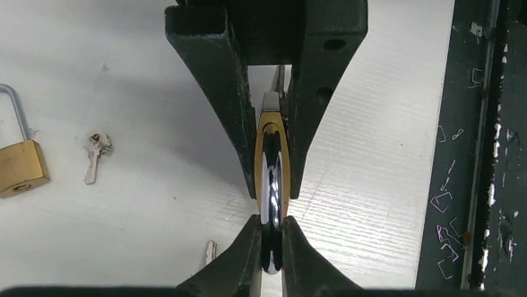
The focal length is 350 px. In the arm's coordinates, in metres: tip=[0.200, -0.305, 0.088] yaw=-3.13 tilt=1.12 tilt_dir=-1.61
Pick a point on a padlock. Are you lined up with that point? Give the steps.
Padlock: at (20, 171)
Spot straight below the gripper: (271, 222)
Offset right in the image: about -0.145 m
Offset up in the image: about 0.036 m
Image right, in the arm's axes = (cos(yaw), sin(yaw)) = (cos(-3.13), sin(-3.13)) = (-1.000, -0.012)
Image up, in the arm's axes = (-sin(yaw), cos(yaw)) = (0.012, -1.000)
Move = offset right * image right + offset up * image up = -0.145 * (-1.000, -0.012) + 0.036 * (0.012, -1.000) = (0.145, -0.034) m
Target = tip + move = (0.200, -0.305) + (0.145, -0.034) = (0.345, -0.339) m
Length of the move = sqrt(0.145^2 + (-0.034)^2) = 0.149 m
Lined up (within 0.02 m)? 0.149 >= 0.02, so no
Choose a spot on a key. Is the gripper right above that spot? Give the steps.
Key: at (97, 143)
Spot straight below the gripper: (271, 222)
Offset right in the image: about -0.103 m
Offset up in the image: about 0.056 m
Image right, in the arm's axes = (cos(yaw), sin(yaw)) = (cos(-3.13), sin(-3.13)) = (-1.000, -0.012)
Image up, in the arm's axes = (-sin(yaw), cos(yaw)) = (0.012, -1.000)
Move = offset right * image right + offset up * image up = -0.103 * (-1.000, -0.012) + 0.056 * (0.012, -1.000) = (0.104, -0.055) m
Target = tip + move = (0.200, -0.305) + (0.104, -0.055) = (0.304, -0.360) m
Length of the move = sqrt(0.104^2 + (-0.055)^2) = 0.118 m
Lined up (within 0.02 m)? 0.118 >= 0.02, so no
